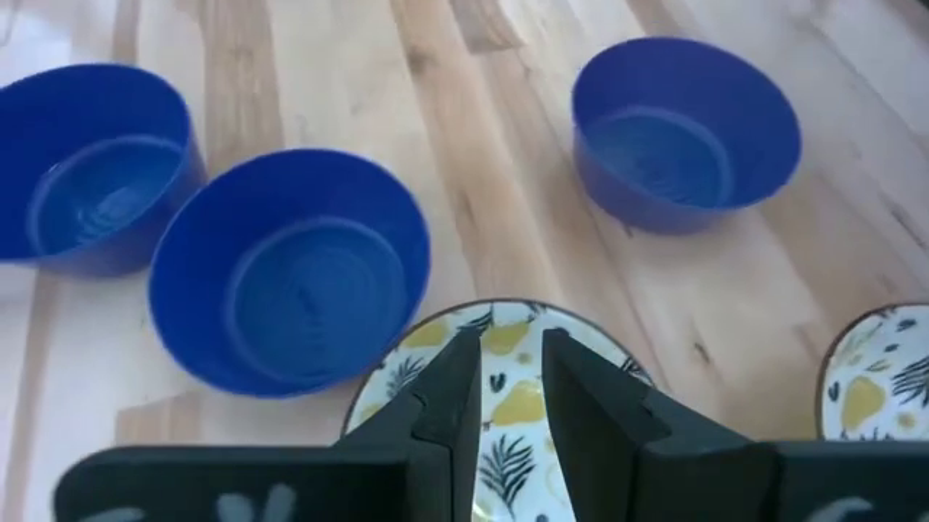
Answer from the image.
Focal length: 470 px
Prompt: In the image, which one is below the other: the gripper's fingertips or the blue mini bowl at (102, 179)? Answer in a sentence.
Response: The gripper's fingertips appear below the blue mini bowl at (102, 179) in the image.

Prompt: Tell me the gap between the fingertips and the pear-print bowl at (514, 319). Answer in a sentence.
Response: Measured from the fingertips, the pear-print bowl at (514, 319) is 7.6 cm away.

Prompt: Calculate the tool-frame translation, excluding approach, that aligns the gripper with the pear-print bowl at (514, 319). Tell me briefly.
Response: Move 0.8 cm right and 3.0 cm down.

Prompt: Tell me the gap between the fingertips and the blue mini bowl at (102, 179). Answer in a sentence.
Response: Measured from the fingertips, the blue mini bowl at (102, 179) is 27.6 cm away.

